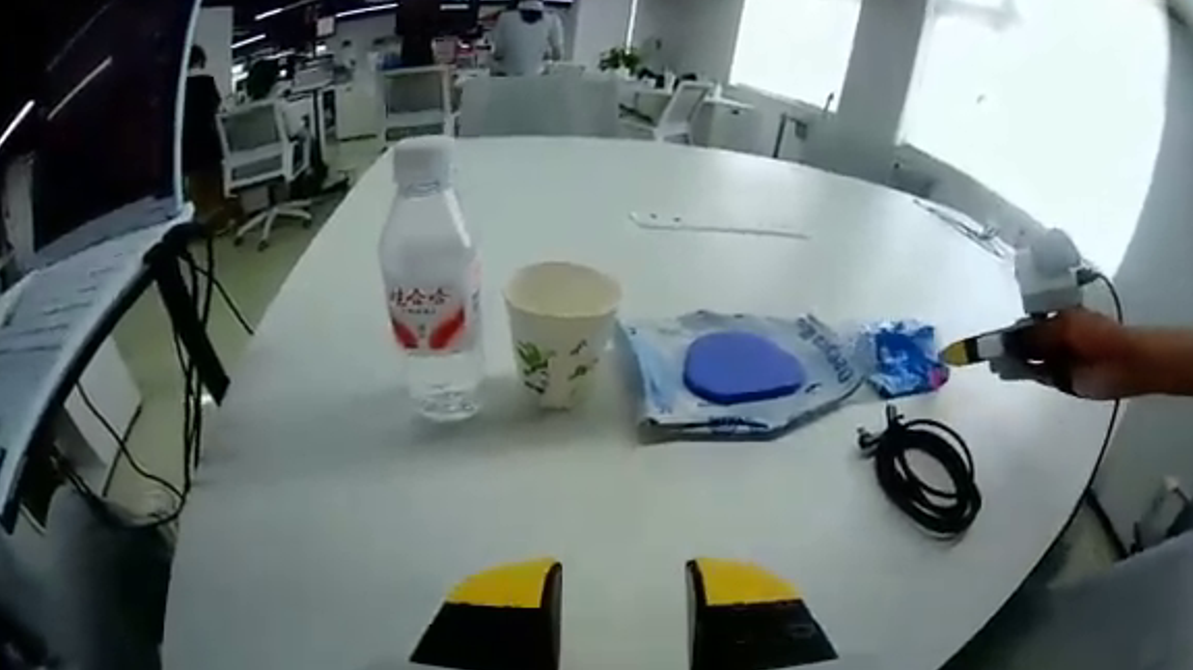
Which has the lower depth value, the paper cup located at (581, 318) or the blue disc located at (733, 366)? the paper cup
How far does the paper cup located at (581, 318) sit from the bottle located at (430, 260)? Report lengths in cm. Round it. 9 centimeters
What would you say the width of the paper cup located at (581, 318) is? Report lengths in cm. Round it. 6 centimeters
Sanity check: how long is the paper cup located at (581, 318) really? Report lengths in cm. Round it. 10 centimeters
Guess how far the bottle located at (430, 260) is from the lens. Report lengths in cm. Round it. 20 centimeters
